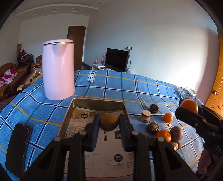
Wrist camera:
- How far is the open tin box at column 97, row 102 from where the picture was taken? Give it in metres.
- 0.244 m.
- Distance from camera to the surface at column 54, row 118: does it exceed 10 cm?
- Yes.
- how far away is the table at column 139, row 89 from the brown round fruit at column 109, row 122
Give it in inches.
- 14.3 in.
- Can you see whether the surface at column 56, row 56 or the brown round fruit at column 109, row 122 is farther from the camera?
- The surface at column 56, row 56.
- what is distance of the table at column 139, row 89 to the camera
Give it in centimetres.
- 42.4 cm.
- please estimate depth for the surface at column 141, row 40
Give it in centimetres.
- 131.6 cm.
